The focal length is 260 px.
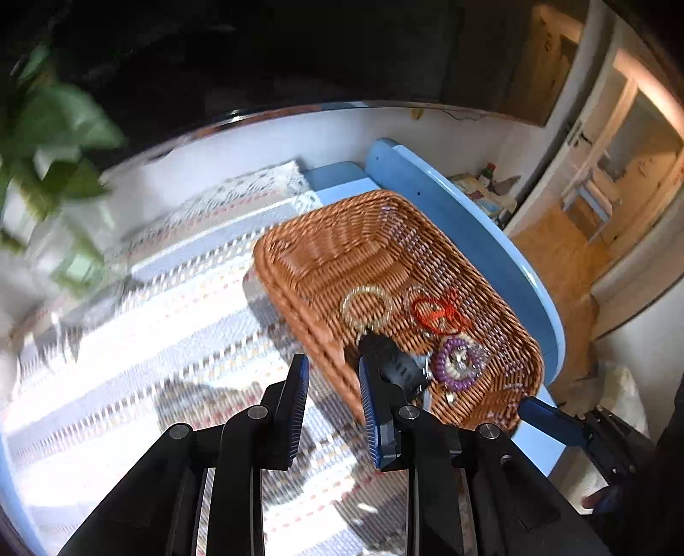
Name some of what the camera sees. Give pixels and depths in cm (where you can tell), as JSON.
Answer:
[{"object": "black watch", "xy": [395, 364], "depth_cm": 17.2}, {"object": "brown wicker basket", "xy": [342, 238], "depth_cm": 28.5}, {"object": "purple coil band", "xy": [457, 364]}, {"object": "clear bead bracelet", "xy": [368, 306]}, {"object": "red cord bracelet", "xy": [436, 314]}]

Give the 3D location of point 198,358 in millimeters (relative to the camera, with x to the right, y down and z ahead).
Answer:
(-136, 66, 228)

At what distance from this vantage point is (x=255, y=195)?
34.1 cm

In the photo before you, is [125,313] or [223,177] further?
[223,177]

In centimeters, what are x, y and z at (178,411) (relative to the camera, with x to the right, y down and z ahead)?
(-14.9, 11.4, 19.9)

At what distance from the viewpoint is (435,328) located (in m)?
0.259

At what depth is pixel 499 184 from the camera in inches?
29.38

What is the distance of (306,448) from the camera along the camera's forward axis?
202mm

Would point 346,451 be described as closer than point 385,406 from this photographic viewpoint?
No

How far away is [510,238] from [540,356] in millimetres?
1706

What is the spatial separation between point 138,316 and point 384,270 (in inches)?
11.37

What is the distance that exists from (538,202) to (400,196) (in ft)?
5.088

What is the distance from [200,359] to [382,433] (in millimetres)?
216

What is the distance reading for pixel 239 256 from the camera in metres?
0.290

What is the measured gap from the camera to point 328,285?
10.72 inches

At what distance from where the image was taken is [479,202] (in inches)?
25.28

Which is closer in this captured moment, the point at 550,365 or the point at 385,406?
the point at 385,406

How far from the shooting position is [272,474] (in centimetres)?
18.5
